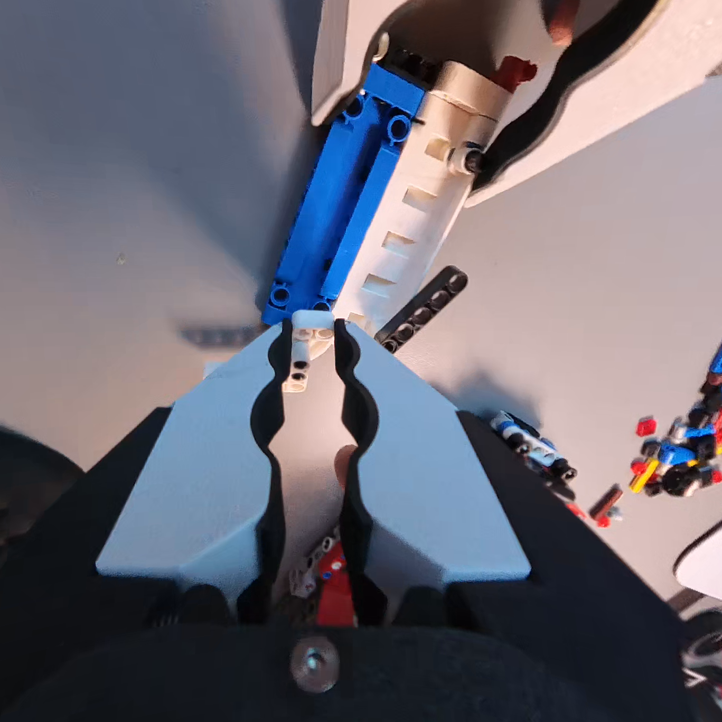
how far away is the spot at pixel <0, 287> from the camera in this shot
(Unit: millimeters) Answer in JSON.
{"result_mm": 135}
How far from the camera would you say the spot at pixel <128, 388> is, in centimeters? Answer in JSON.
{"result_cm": 16.3}
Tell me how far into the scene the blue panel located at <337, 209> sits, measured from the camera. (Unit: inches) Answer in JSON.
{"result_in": 5.8}
